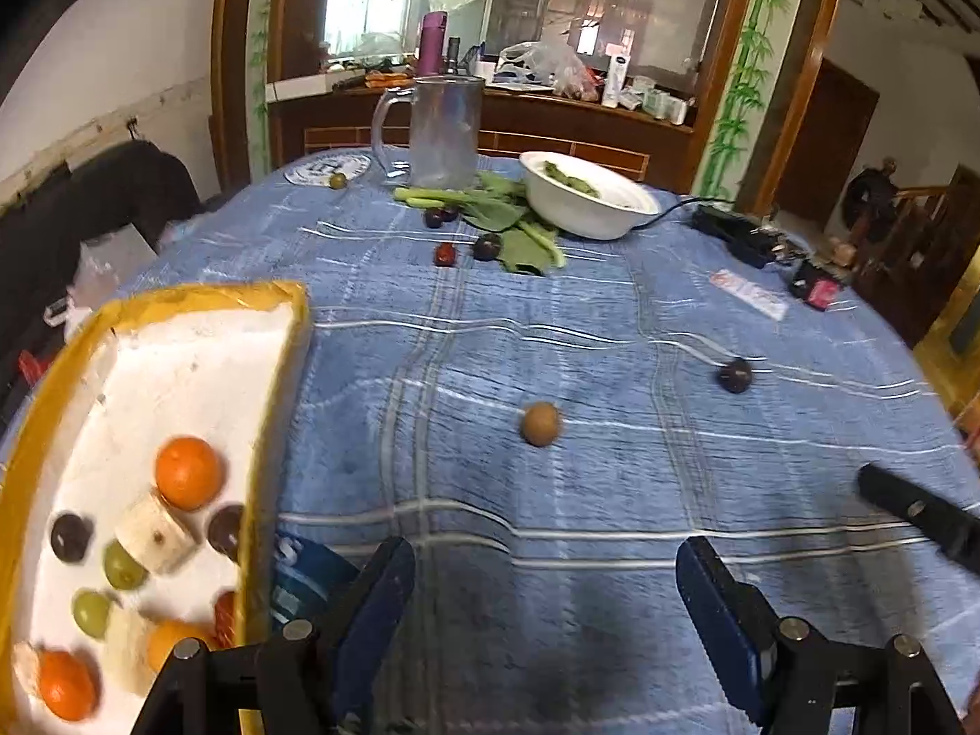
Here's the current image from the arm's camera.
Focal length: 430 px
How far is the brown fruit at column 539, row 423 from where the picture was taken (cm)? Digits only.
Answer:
21.0
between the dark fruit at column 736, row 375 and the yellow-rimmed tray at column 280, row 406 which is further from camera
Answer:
dark fruit
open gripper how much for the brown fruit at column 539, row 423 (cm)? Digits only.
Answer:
2.2
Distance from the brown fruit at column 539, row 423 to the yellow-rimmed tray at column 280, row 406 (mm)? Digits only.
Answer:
129
